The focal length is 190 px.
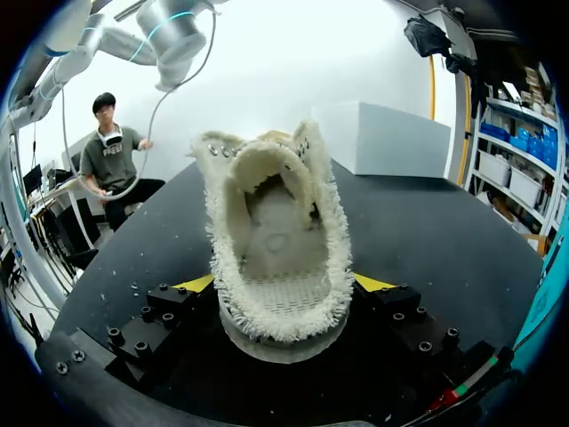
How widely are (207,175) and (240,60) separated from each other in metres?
1.53

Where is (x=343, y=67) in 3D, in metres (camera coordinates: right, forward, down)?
(0.479, 1.167, -1.190)

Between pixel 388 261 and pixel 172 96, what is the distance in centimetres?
174.2

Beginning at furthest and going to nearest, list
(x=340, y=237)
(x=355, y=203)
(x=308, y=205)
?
(x=355, y=203) → (x=308, y=205) → (x=340, y=237)

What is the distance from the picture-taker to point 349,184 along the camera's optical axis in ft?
0.97

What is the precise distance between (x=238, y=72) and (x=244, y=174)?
1480 mm

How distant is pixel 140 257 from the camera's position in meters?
0.14

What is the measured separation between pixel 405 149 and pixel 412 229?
23.9cm

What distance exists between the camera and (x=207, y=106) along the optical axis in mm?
1241

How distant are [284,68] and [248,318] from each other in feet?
5.21

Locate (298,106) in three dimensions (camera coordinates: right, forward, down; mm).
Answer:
(100, 1333, -834)

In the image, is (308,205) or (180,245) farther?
(180,245)

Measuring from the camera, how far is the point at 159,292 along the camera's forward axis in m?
0.07

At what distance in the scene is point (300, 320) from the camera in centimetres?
6.7

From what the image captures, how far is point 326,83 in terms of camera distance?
1.24 metres

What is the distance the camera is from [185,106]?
120.8 centimetres

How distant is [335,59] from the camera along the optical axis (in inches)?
44.49

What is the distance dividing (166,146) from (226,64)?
85.6 centimetres

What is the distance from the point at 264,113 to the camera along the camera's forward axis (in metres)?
1.33

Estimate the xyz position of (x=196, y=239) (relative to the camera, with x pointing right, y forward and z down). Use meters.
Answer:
(-0.088, 0.170, 0.028)

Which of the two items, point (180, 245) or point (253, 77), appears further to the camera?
point (253, 77)

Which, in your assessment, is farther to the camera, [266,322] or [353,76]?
[353,76]

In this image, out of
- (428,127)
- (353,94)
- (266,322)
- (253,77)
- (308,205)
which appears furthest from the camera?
(353,94)
